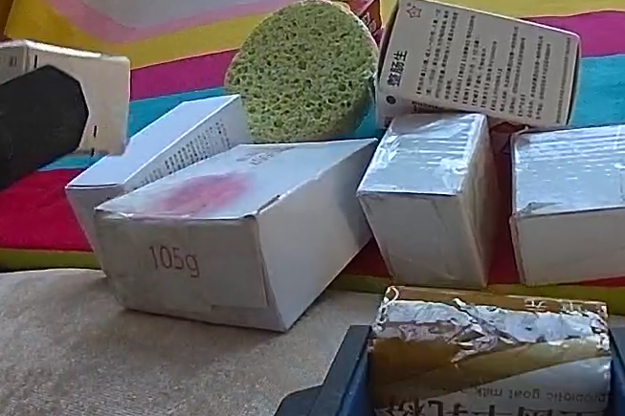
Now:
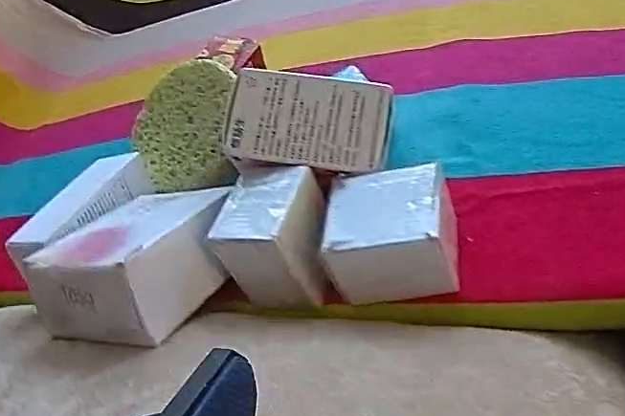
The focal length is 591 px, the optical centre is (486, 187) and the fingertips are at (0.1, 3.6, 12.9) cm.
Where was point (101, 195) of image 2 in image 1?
[192, 140]
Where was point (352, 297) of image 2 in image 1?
[531, 276]
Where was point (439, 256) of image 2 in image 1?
out of view
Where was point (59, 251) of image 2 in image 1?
[148, 199]
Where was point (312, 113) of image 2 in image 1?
[489, 54]
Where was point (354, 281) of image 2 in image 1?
[540, 256]
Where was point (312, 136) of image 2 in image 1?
[489, 80]
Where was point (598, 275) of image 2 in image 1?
out of view
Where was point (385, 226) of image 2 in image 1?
[593, 188]
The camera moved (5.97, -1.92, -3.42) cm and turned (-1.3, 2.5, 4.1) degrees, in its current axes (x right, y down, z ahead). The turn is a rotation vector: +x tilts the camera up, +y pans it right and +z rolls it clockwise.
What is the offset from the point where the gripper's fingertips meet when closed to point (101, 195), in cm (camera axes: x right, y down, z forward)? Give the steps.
In image 1: (192, 140)
Lens distortion: too large to triangulate
Depth ~ 23.7 cm
Right of the camera ~ -18.2 cm
Down from the camera ~ 0.4 cm
From the fingertips = (right, down, depth) - fingertips = (-18.2, 0.4, 23.7) - (0.1, 3.6, 12.9) = (-18.3, -3.2, 10.8) cm
Between the fingers? no
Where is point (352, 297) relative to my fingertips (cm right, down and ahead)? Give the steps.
In image 1: (531, 276)
Lens distortion: small
Without the rotation = (531, 276) rotated by (1.3, -2.5, -4.1) degrees = (511, 260)
Disparity in x = 511 - 352 = 159 px
Pixels from centre = 511 - 486 = 25 px
Depth = (focal length * move right - pixels from centre * move ahead) / disparity = (591 * 5.97 - 25 * (-3.42)) / 159 = (3528.27 - (-85.5)) / 159 = 3613.77 / 159 = 22.7 cm
Right of the camera ~ -5.3 cm
Down from the camera ~ 4.4 cm
From the fingertips = (right, down, depth) - fingertips = (-5.3, 4.4, 22.7) - (0.1, 3.6, 12.9) = (-5.4, 0.8, 9.8) cm
Between the fingers? no
